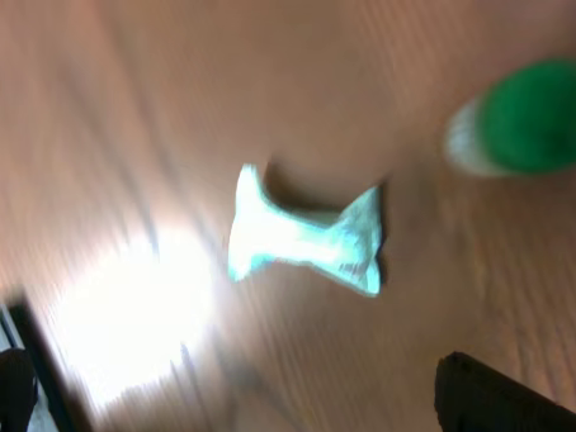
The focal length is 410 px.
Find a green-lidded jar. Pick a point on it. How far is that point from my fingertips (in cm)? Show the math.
Where the fingertips would meet: pixel (229, 374), depth ~ 9.5 cm
Green-lidded jar: pixel (530, 128), depth ~ 23.9 cm
Forward = object depth - fingertip depth = 23.9 - 9.5 = 14.4 cm
Right of the fingertips ~ 17.5 cm
Down from the fingertips ~ -9.3 cm
Straight-line distance = sqrt(forward**2 + right**2 + down**2) = sqrt(14.4**2 + 17.5**2 + (-9.3)**2) = 24.5 cm
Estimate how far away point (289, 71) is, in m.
0.337
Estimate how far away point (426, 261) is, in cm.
33.2
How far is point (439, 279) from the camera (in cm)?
33.1
